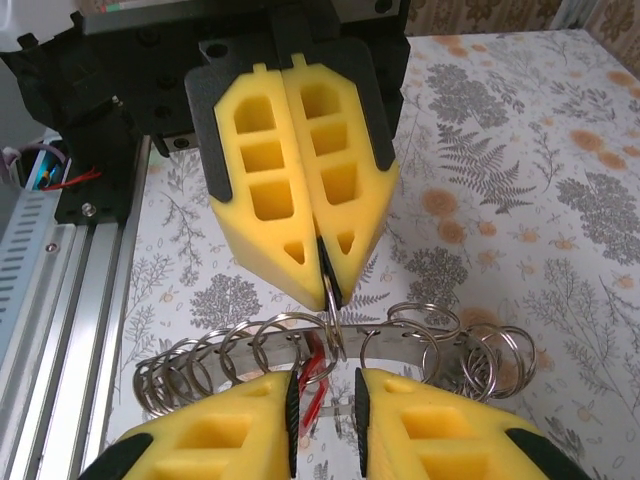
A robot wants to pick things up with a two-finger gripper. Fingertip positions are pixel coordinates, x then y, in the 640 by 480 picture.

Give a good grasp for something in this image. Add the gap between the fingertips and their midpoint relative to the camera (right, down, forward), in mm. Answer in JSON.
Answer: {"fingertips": [[417, 298], [421, 330]], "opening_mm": 31, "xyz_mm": [85, 66, 344]}

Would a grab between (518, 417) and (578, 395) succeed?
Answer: No

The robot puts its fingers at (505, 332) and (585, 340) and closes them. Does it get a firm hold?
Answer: No

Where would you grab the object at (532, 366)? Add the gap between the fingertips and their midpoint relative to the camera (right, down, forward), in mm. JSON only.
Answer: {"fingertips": [[494, 359], [547, 346]], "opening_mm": 50, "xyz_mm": [168, 96, 327]}

